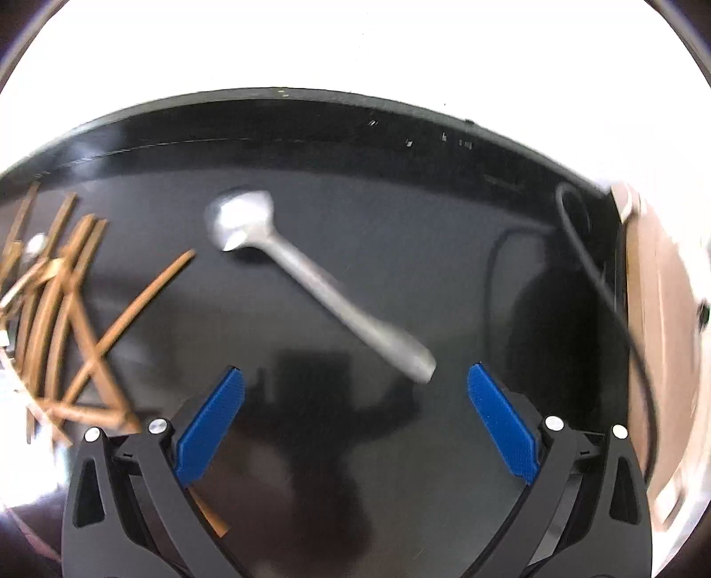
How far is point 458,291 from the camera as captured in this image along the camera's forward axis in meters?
0.20

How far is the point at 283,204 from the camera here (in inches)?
7.36

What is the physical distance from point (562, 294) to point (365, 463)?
241 mm

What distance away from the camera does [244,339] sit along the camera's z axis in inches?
6.53

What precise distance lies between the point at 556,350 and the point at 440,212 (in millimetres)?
172

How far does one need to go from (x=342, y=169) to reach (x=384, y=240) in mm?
66

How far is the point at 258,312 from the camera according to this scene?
171mm

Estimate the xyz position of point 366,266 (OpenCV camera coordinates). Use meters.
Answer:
(0.008, -0.018, 0.189)

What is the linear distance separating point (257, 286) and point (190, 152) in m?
0.14

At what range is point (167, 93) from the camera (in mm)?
132

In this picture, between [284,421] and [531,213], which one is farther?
[531,213]

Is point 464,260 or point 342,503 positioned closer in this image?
point 342,503

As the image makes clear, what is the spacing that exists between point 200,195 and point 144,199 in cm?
5.9

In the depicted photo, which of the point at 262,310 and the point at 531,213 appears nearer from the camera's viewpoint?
the point at 262,310

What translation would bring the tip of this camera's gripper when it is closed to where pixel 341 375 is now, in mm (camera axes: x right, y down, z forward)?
(-9, 16, 42)

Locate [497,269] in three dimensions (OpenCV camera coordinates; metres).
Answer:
(0.121, -0.021, 0.209)

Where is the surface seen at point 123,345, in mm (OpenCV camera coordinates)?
(-168, 38, 144)

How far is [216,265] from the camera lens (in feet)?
0.57

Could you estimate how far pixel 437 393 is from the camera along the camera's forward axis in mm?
179

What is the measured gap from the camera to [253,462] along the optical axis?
14.5 centimetres

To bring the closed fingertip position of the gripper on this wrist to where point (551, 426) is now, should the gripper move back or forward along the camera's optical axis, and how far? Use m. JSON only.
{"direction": "back", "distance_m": 0.069}

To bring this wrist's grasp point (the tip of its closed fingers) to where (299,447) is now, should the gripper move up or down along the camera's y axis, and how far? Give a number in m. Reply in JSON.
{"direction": "down", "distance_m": 0.063}

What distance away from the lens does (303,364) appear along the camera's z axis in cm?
16.8

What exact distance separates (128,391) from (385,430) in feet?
0.61

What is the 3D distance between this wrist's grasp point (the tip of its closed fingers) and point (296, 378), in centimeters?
5.5
